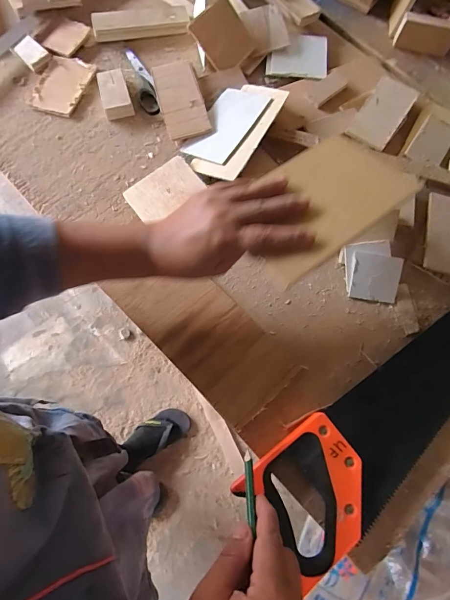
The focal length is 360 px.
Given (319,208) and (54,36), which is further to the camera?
(54,36)

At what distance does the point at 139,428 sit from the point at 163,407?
0.10 m

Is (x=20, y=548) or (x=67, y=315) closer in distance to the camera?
(x=20, y=548)

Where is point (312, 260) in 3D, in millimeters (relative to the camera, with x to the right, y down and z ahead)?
(78, -35, 316)

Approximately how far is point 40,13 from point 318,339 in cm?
60.7

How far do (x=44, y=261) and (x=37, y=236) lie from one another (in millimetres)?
23

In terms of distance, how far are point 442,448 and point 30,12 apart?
78.6 centimetres

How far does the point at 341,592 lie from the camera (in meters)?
0.88

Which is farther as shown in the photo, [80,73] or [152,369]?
[152,369]

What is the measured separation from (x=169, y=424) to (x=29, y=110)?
0.89 meters

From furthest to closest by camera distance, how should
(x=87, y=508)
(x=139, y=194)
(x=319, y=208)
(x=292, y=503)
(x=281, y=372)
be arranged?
(x=292, y=503)
(x=139, y=194)
(x=281, y=372)
(x=319, y=208)
(x=87, y=508)

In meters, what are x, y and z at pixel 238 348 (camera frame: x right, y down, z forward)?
(0.015, 0.055, 0.406)

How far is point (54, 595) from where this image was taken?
24.1cm

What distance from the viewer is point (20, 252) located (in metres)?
0.30

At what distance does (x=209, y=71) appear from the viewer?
0.52 meters

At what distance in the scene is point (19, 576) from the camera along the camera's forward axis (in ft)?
0.72

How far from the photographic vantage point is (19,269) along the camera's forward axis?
31.3 centimetres

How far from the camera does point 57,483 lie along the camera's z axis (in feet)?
0.90

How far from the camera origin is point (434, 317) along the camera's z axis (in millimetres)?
426

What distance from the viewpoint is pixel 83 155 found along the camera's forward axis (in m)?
0.48

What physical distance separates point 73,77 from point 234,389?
0.49 meters

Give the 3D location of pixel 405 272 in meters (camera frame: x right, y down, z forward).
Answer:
(0.222, -0.033, 0.439)

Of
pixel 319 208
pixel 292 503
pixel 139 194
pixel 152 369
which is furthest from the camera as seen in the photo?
pixel 152 369
